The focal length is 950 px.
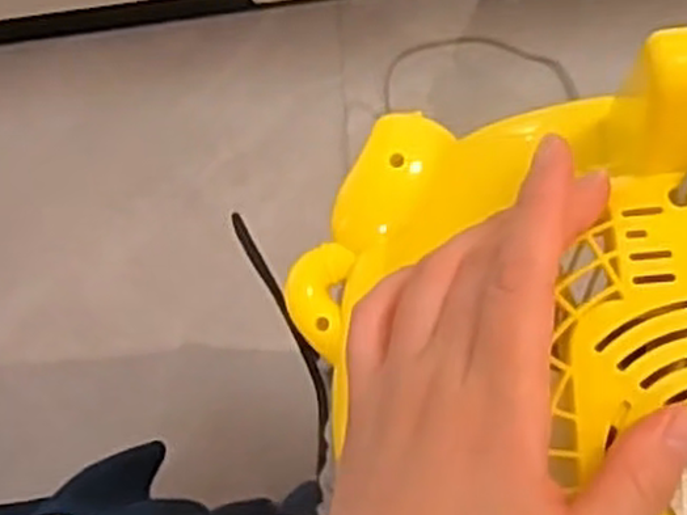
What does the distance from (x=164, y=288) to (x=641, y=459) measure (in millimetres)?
733

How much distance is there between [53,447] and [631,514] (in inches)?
30.03

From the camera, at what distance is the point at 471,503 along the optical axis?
0.244m

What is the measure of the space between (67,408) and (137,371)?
7.8 centimetres

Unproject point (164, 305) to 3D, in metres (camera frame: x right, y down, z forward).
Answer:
(-0.172, 0.050, 0.934)

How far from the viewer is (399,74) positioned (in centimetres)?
92.7

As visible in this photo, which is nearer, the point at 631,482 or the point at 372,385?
the point at 631,482

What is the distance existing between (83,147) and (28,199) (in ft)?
0.251

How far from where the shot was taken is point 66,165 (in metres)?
0.974

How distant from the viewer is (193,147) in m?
0.961

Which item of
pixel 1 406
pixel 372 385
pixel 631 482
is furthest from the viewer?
pixel 1 406

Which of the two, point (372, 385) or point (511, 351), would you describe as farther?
point (372, 385)

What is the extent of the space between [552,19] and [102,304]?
0.516 m

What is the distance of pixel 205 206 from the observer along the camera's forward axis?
95.1 centimetres

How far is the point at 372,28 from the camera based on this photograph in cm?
94.7

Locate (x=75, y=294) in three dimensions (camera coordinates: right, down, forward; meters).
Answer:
(-0.262, 0.039, 0.950)

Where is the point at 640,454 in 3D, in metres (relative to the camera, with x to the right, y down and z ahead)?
(0.081, 0.053, 0.252)

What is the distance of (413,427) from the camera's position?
0.263m

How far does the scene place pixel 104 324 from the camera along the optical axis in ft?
3.082

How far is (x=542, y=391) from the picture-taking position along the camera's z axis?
0.251m

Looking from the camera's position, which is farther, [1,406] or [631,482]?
[1,406]

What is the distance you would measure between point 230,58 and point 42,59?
19.2cm

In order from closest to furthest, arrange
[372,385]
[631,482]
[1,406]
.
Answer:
[631,482] → [372,385] → [1,406]
